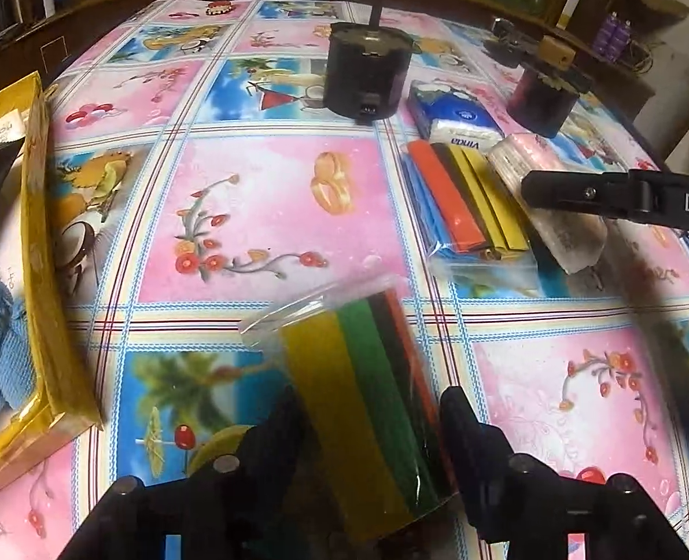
The z-distance from the camera to point (602, 238) is 147 millimetres.
When the flowered tablecloth located at (260, 213) and point (236, 94) are compared by distance to the camera, the closer is the flowered tablecloth located at (260, 213).
The flowered tablecloth located at (260, 213) and point (236, 94) are 141 millimetres apart.
